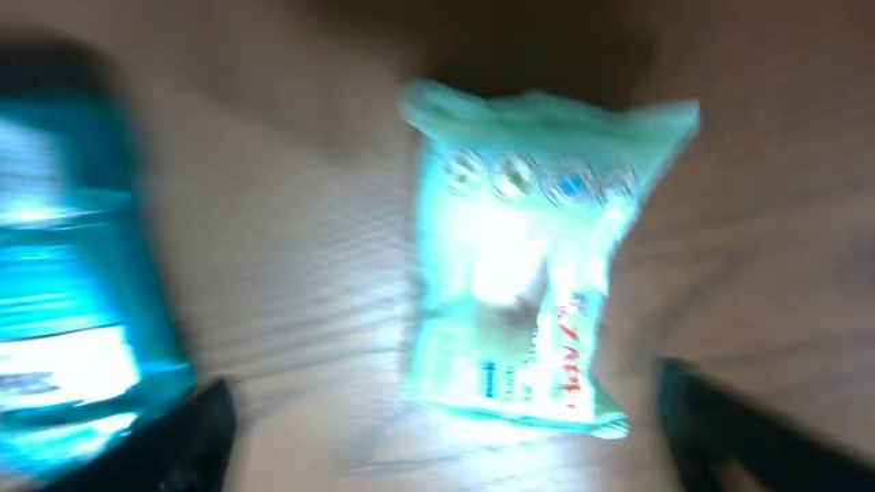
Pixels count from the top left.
Question: am I lined up on the teal packet at (544, 166) to within 1 inch
Return a boolean.
Answer: false

Question: Going 1.1 inches along the direction the fingers point: short of the teal packet at (544, 166) still? Return a boolean.
Answer: true

